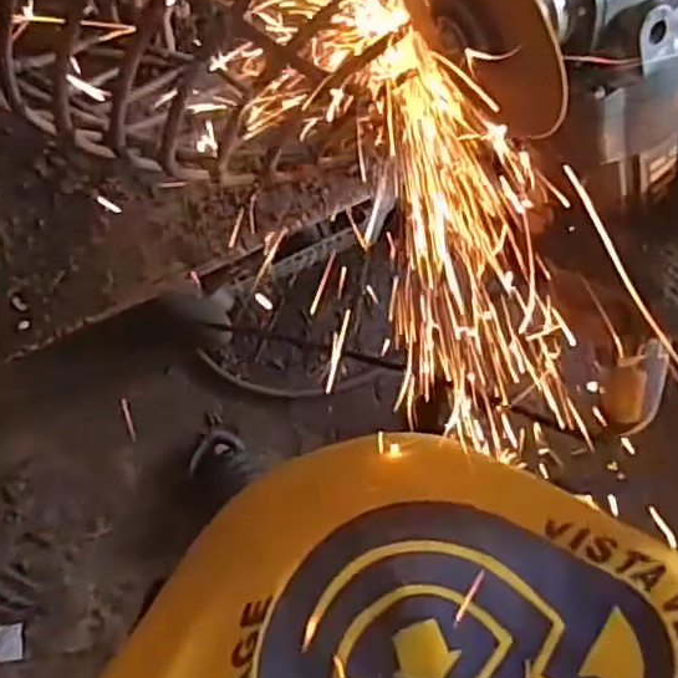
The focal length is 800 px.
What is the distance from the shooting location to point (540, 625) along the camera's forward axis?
0.300 metres

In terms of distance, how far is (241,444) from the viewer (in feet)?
4.307

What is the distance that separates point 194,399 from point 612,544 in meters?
1.044

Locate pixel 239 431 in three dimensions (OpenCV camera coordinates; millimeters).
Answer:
(-154, 141, 1313)

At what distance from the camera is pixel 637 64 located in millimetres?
240

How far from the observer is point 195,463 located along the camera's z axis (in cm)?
131.5

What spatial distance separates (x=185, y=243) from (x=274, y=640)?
223 millimetres

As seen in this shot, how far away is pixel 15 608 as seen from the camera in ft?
4.194

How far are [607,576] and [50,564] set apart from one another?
1142 mm

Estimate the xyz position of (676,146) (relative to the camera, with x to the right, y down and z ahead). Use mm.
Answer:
(127, -73, 288)

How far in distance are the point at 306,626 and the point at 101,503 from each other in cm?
107.3

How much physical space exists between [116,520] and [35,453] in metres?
0.168

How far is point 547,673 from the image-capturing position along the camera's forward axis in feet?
0.924

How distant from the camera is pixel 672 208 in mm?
297

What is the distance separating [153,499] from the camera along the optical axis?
1.316m

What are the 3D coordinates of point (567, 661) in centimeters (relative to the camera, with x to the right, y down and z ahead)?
(8.0, 11.0, 28.5)

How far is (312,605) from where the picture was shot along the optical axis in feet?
1.045

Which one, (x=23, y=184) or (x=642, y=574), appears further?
(x=23, y=184)

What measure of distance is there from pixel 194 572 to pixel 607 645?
0.189 metres
